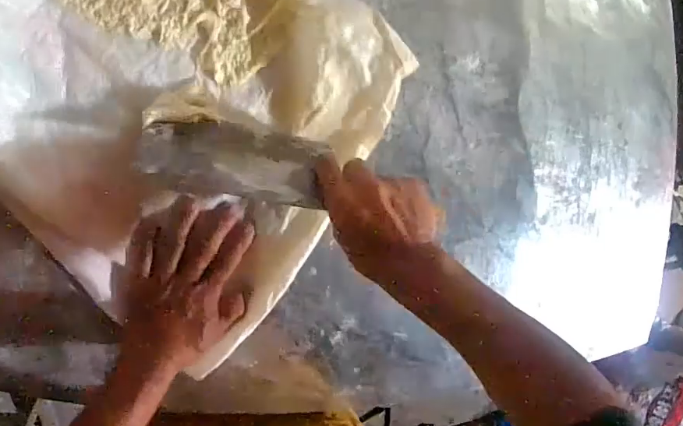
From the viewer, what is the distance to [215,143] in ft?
1.413

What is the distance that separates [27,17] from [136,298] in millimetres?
304

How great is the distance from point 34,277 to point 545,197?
622 millimetres

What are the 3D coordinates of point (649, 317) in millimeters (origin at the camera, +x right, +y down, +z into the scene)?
(556, 208, 722)

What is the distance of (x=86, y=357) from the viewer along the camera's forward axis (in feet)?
1.478

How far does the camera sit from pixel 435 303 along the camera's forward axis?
39.5cm

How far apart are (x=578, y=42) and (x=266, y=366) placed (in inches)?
23.24

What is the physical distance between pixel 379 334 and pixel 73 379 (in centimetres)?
106.9

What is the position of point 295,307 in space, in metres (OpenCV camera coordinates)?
(-0.048, 0.104, 0.515)

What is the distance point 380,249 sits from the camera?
0.397 meters

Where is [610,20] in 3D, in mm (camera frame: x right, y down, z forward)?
(428, -274, 613)

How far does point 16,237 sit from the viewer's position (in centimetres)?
41.7

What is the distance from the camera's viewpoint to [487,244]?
1.919ft

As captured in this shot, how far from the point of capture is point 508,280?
60.5 cm

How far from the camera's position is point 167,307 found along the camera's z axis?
45.2 centimetres

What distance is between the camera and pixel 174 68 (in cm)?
43.6
